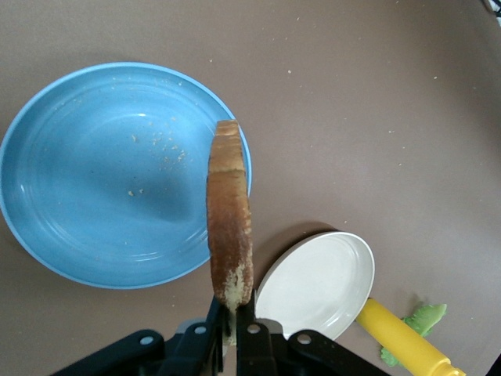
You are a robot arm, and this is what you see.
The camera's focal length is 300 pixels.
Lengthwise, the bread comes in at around 10.2 cm.
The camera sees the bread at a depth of 11.6 cm.
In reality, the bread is 1.7 cm wide.
